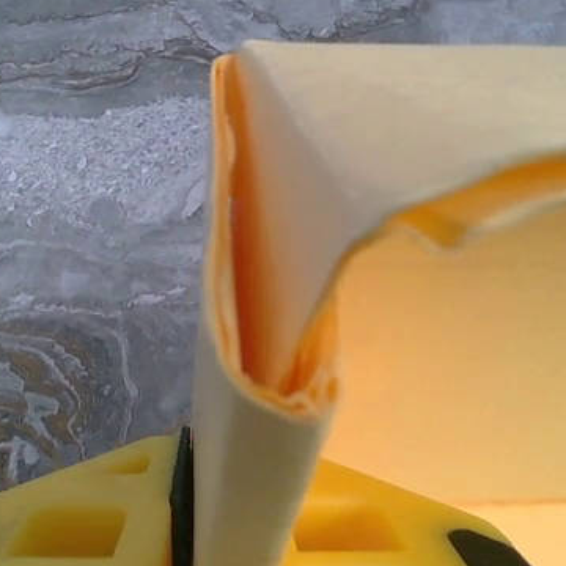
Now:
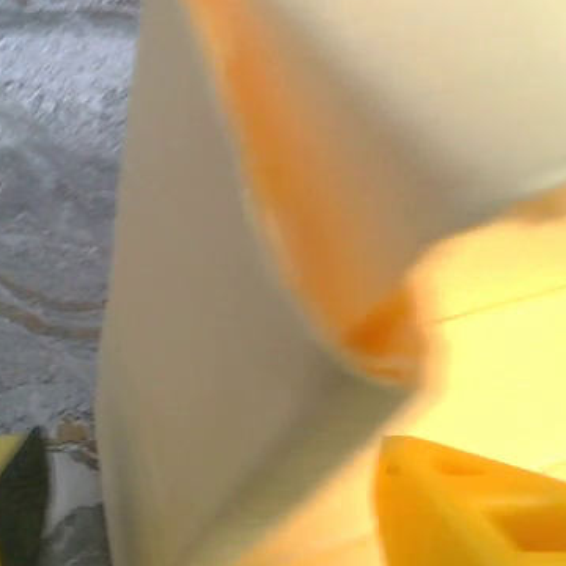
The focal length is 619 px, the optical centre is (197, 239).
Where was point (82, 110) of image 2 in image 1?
out of view
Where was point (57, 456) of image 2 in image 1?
out of view
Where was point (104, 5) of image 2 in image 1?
out of view
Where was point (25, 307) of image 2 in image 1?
out of view
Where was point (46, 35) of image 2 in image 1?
out of view
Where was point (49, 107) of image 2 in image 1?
out of view
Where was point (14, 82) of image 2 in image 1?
out of view
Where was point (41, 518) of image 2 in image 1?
on the gripper
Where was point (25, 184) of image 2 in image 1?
out of view
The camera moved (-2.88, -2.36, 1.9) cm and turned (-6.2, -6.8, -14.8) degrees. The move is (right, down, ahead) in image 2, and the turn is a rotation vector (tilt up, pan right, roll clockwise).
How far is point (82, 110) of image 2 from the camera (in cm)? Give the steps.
Same point in image 1: out of view, so can't triangulate
Depth ≈ 17.3 cm
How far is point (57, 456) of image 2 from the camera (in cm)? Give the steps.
Same point in image 1: out of view, so can't triangulate
Depth ≈ 12.1 cm
